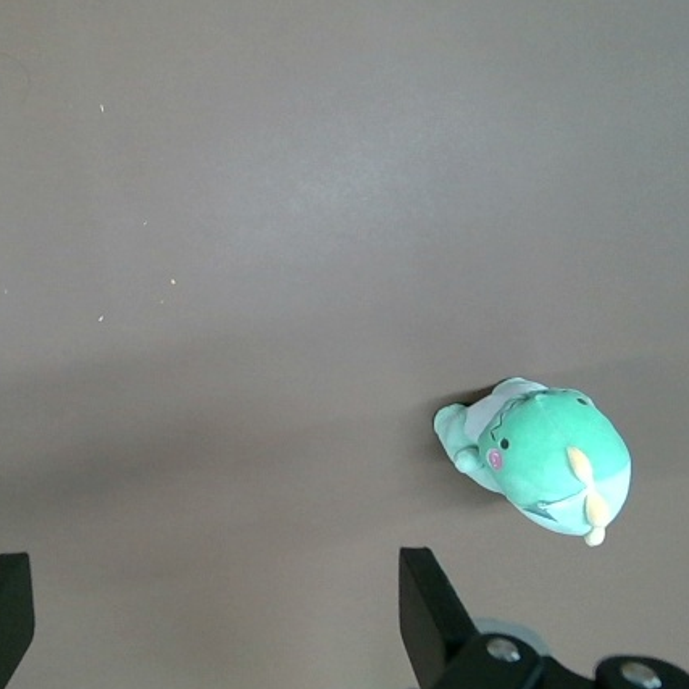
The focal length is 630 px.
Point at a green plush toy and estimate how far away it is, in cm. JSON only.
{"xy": [534, 444], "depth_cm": 46.4}
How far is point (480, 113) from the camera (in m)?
0.59
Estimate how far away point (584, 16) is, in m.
0.58
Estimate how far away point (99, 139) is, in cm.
59.8
